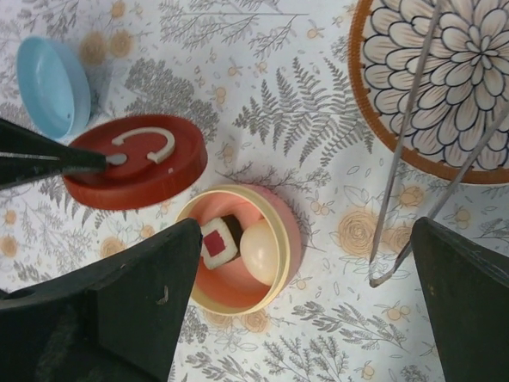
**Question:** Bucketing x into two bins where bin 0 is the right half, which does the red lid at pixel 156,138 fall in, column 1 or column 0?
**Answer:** Column 1.

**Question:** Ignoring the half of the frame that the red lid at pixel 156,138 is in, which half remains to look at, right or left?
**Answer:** Right.

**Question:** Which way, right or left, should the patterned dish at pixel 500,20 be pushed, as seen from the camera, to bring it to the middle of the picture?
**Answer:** Left.

